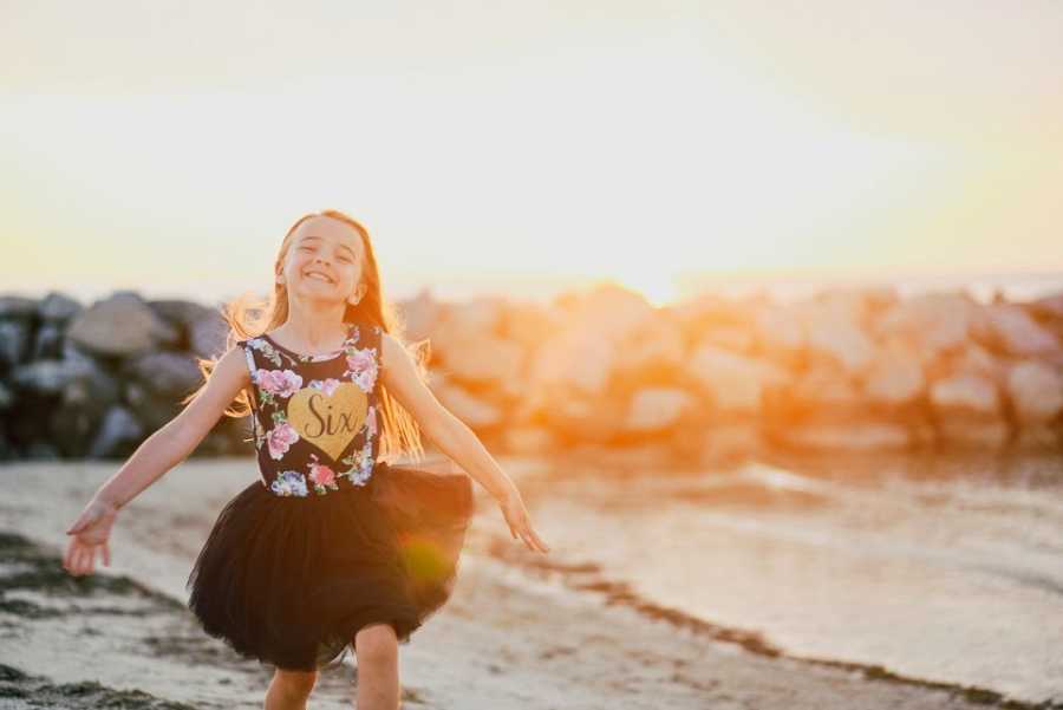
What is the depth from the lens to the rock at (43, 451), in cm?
1171.1
